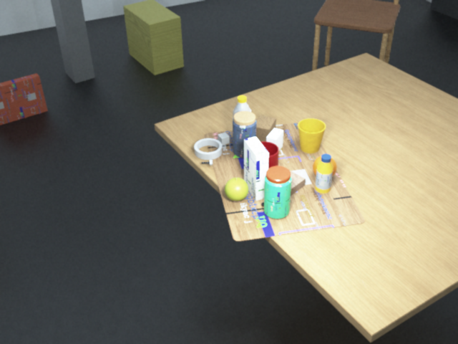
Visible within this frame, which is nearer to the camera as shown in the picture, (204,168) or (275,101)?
(204,168)

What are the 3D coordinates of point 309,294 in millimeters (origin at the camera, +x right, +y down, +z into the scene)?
(313, 475, 2201)

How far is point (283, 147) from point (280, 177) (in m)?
0.385

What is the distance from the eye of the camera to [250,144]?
165.5 cm

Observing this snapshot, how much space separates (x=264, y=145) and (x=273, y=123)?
123 mm

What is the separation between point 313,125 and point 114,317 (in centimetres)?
102.3

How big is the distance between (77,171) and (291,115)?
1.271 meters

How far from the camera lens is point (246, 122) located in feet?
5.918

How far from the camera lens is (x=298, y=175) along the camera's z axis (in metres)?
1.760

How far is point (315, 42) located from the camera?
3.287 meters

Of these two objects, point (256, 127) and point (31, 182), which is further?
point (31, 182)

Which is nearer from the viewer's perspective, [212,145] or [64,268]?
[212,145]

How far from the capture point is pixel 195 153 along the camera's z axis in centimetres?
189.8

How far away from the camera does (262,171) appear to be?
5.426 feet

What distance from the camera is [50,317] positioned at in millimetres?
2128

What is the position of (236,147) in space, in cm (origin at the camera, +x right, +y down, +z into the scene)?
(2.5, -8.2, 186.9)

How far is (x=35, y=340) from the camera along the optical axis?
2049 millimetres

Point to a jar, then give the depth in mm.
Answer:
[242, 130], 1818 mm
